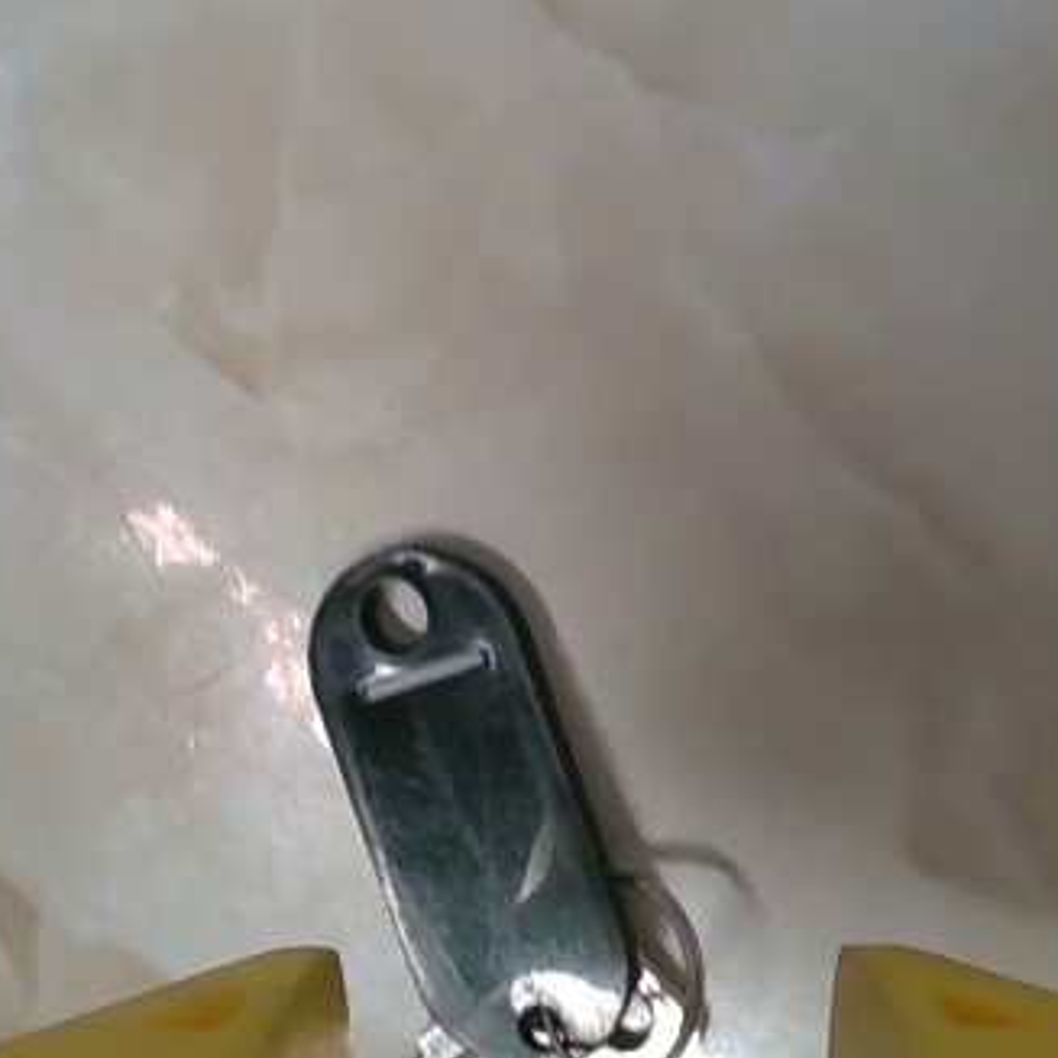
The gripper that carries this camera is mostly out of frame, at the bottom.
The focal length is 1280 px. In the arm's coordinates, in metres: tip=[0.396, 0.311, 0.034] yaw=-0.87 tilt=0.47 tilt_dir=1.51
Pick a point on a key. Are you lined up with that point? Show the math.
Key: at (470, 823)
Spot straight below the gripper: (672, 895)
Gap right in the picture ≈ -0.018 m
Gap up in the picture ≈ 0.005 m
Picture right, in the arm's axes = (cos(yaw), sin(yaw)) = (cos(-0.87), sin(-0.87)) = (0.645, -0.764)
Picture up, in the arm's axes = (-sin(yaw), cos(yaw)) = (0.764, 0.645)
Move = gap right × picture right + gap up × picture up = -0.018 × (0.645, -0.764) + 0.005 × (0.764, 0.645) = (-0.008, 0.017) m
Goal = tip + move = (0.396, 0.311) + (-0.008, 0.017) = (0.388, 0.328) m
Length of the move = √((-0.008)² + 0.017²) = 0.019 m
Lined up (within 0.02 m)? 0.019 < 0.02, so yes
